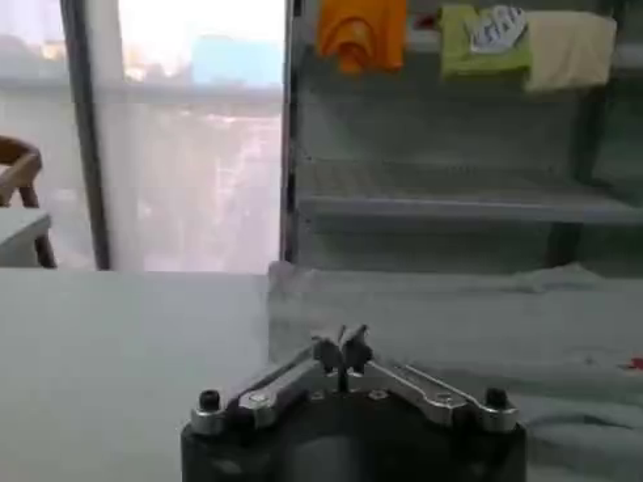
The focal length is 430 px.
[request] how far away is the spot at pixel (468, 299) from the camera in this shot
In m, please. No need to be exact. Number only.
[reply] 0.45
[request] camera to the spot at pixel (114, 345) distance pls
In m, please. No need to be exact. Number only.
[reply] 0.34
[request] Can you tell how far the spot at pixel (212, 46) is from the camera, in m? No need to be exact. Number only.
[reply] 1.42
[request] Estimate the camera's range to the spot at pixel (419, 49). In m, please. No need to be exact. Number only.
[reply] 0.93
